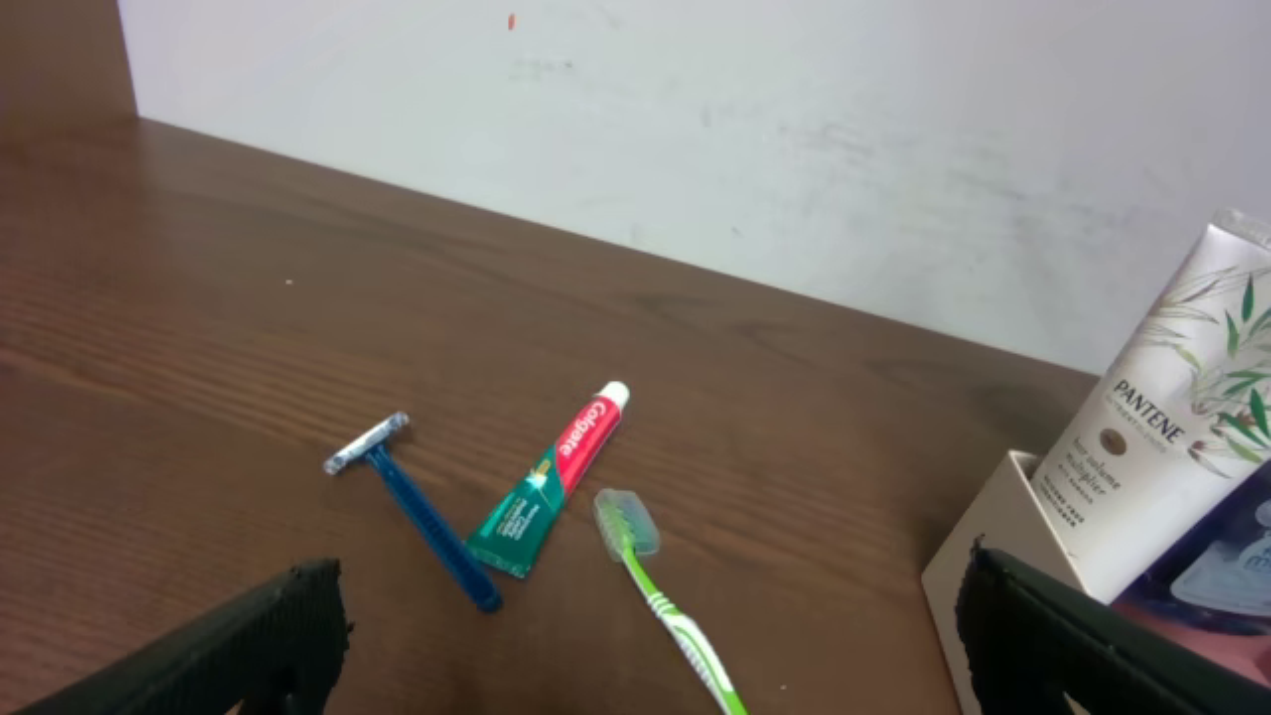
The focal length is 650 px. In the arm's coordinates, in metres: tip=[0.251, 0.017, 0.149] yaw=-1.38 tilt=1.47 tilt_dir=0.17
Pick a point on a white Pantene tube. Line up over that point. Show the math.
White Pantene tube: at (1162, 445)
Going straight down, the gripper lands: below the picture
Gap right in the picture ≈ 0.194 m
Gap up in the picture ≈ 0.112 m
Picture right, in the arm's axes = (cos(yaw), sin(yaw)) = (cos(-1.38), sin(-1.38)) = (0.190, -0.982)
Picture up, in the arm's axes = (-sin(yaw), cos(yaw)) = (0.982, 0.190)
Move = gap right · picture right + gap up · picture up = 0.194 · (0.190, -0.982) + 0.112 · (0.982, 0.190) = (0.147, -0.169) m
Target = tip + move = (0.251, 0.017) + (0.147, -0.169) = (0.398, -0.152) m
Distance to move = √(0.147² + (-0.169)²) = 0.224 m
Lined up before the move (within 0.02 m)? 0.224 ≥ 0.02, so no
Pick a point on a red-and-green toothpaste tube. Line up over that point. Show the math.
Red-and-green toothpaste tube: at (505, 545)
Going straight down, the gripper lands: below the picture
Gap right in the picture ≈ -0.022 m
Gap up in the picture ≈ 0.138 m
Picture right, in the arm's axes = (cos(yaw), sin(yaw)) = (cos(-1.38), sin(-1.38)) = (0.190, -0.982)
Picture up, in the arm's axes = (-sin(yaw), cos(yaw)) = (0.982, 0.190)
Move = gap right · picture right + gap up · picture up = -0.022 · (0.190, -0.982) + 0.138 · (0.982, 0.190) = (0.131, 0.048) m
Target = tip + move = (0.251, 0.017) + (0.131, 0.048) = (0.382, 0.065) m
Distance to move = √(0.131² + 0.048²) = 0.140 m
Lined up before the move (within 0.02 m)? 0.140 ≥ 0.02, so no
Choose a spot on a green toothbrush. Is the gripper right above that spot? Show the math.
Green toothbrush: at (624, 519)
Going straight down, the gripper lands: below the picture
Gap right in the picture ≈ 0.032 m
Gap up in the picture ≈ 0.164 m
Picture right, in the arm's axes = (cos(yaw), sin(yaw)) = (cos(-1.38), sin(-1.38)) = (0.190, -0.982)
Picture up, in the arm's axes = (-sin(yaw), cos(yaw)) = (0.982, 0.190)
Move = gap right · picture right + gap up · picture up = 0.032 · (0.190, -0.982) + 0.164 · (0.982, 0.190) = (0.167, 0.000) m
Target = tip + move = (0.251, 0.017) + (0.167, 0.000) = (0.418, 0.017) m
Distance to move = √(0.167² + 0.000²) = 0.167 m
Lined up (within 0.02 m)? 0.167 ≥ 0.02, so no
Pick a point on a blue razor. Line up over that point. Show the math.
Blue razor: at (368, 447)
Going straight down, the gripper lands: below the picture
Gap right in the picture ≈ -0.099 m
Gap up in the picture ≈ 0.184 m
Picture right, in the arm's axes = (cos(yaw), sin(yaw)) = (cos(-1.38), sin(-1.38)) = (0.190, -0.982)
Picture up, in the arm's axes = (-sin(yaw), cos(yaw)) = (0.982, 0.190)
Move = gap right · picture right + gap up · picture up = -0.099 · (0.190, -0.982) + 0.184 · (0.982, 0.190) = (0.162, 0.132) m
Target = tip + move = (0.251, 0.017) + (0.162, 0.132) = (0.413, 0.149) m
Distance to move = √(0.162² + 0.132²) = 0.209 m
Lined up before the move (within 0.02 m)? 0.209 ≥ 0.02, so no
